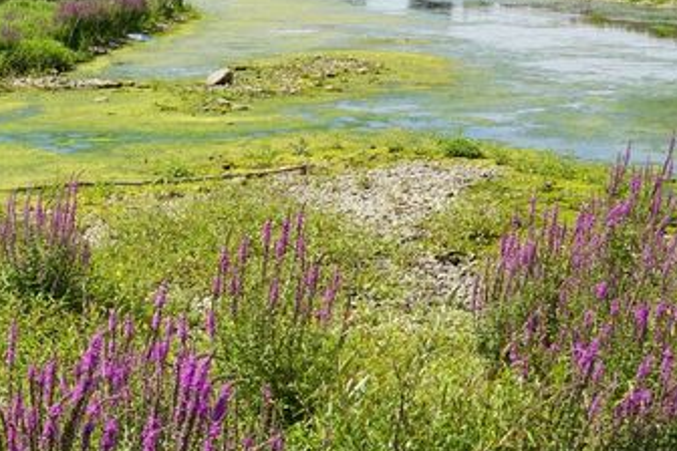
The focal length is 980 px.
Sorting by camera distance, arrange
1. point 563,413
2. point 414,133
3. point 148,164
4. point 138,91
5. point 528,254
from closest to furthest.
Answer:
point 563,413, point 528,254, point 148,164, point 414,133, point 138,91

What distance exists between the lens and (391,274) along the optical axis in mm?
9225

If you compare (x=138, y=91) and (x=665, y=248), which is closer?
(x=665, y=248)

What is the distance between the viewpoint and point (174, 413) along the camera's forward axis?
12.6 ft

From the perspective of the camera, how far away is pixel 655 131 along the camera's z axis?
56.2 ft

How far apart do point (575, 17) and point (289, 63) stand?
20737 mm

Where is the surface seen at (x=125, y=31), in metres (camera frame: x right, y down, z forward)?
(-6.37, -5.83, 28.79)

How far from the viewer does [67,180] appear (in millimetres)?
12484

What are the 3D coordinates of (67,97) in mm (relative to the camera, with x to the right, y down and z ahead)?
(-5297, -2502, 18717)

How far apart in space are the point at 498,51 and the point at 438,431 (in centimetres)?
2402

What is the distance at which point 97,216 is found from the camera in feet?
35.9

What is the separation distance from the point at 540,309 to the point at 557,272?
2.74 ft

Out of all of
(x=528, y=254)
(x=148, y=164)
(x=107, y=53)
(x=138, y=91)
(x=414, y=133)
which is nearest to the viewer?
(x=528, y=254)

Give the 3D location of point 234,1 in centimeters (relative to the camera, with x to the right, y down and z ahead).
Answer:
(-483, -1042, 4488)

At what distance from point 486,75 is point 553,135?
269 inches

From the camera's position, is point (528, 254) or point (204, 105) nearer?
point (528, 254)

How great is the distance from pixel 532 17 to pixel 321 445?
125ft

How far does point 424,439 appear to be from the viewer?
5050 mm

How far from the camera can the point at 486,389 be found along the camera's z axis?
18.9 ft

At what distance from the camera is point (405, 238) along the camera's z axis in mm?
10380

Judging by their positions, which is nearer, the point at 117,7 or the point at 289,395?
the point at 289,395

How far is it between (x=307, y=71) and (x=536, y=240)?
53.2 ft

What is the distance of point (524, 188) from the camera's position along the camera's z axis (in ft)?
40.3
